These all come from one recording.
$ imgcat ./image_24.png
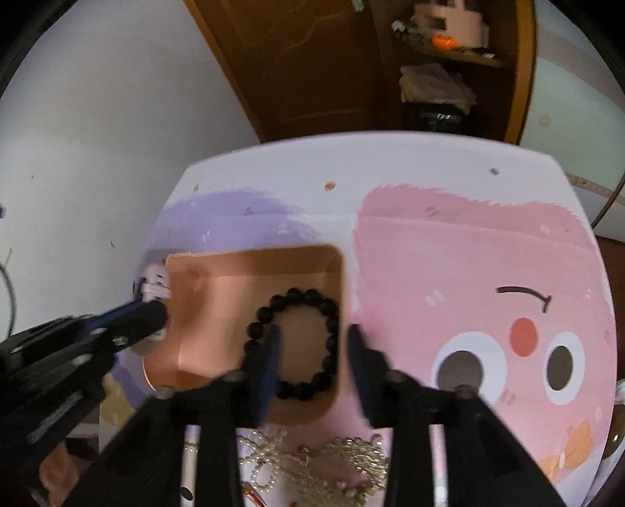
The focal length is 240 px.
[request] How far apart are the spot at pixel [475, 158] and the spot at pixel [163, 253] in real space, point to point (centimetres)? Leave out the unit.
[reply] 43.6
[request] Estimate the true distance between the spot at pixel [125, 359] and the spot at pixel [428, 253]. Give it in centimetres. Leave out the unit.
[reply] 37.7
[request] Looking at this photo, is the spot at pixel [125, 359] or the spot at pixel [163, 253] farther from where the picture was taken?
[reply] spot at pixel [163, 253]
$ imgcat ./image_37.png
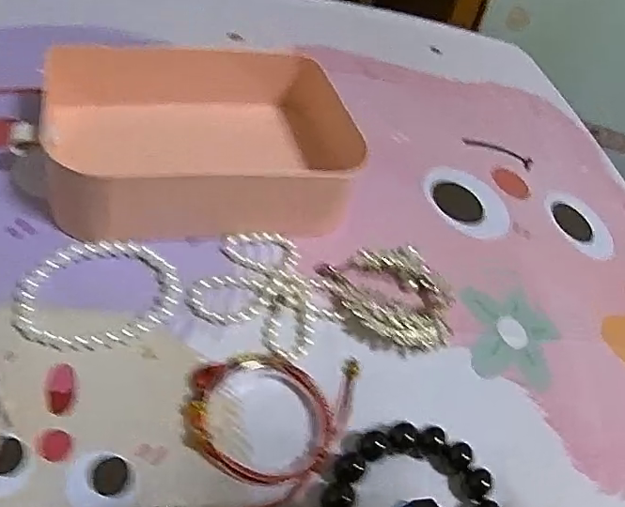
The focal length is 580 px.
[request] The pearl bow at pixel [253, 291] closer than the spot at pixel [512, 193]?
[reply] Yes.
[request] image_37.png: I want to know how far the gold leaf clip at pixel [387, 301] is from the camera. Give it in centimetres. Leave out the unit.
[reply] 31.7
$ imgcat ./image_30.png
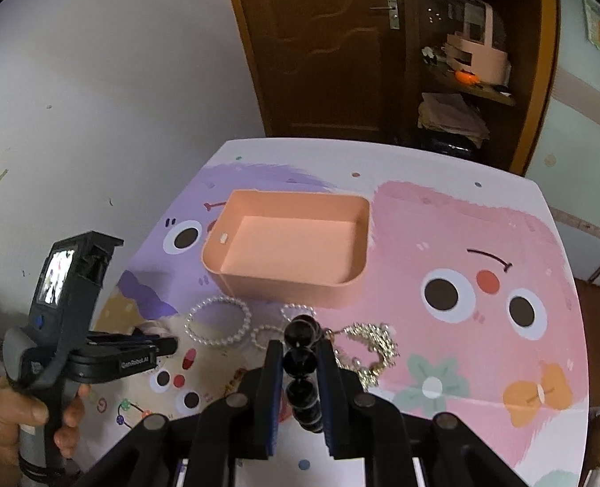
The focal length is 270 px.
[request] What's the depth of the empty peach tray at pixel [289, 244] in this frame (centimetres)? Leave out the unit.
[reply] 33.2
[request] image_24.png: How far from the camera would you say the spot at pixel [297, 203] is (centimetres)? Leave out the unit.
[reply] 25.9
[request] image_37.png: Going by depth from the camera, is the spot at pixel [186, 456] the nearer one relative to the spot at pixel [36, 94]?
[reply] Yes.
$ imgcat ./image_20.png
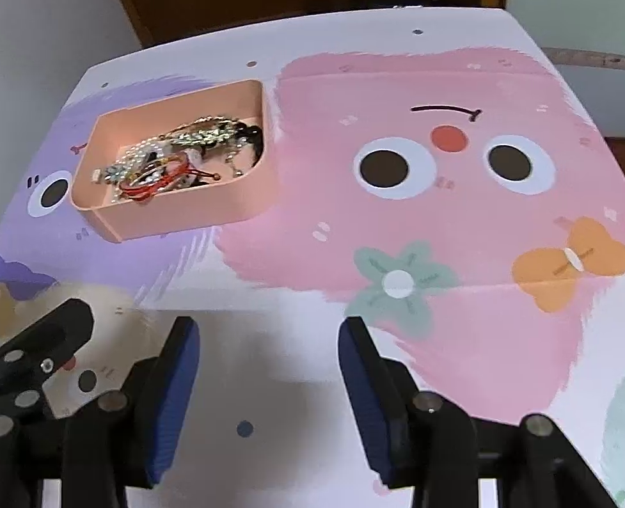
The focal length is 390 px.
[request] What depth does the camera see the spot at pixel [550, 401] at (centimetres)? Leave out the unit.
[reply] 19.8
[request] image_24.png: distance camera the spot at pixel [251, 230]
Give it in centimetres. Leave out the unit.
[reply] 26.0
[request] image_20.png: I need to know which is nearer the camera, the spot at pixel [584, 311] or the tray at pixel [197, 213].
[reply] spot at pixel [584, 311]
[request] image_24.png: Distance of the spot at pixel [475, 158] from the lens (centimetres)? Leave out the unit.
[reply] 22.7
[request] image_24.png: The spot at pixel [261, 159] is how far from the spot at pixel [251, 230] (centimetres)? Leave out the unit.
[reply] 13.3
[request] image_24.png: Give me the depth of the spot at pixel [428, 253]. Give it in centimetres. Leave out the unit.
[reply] 19.3
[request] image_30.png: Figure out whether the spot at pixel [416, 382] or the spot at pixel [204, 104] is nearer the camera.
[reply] spot at pixel [416, 382]
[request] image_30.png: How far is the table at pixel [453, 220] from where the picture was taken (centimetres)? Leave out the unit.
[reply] 32.8
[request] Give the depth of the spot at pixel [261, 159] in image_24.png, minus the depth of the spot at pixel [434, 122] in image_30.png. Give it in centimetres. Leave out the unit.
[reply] -60.5
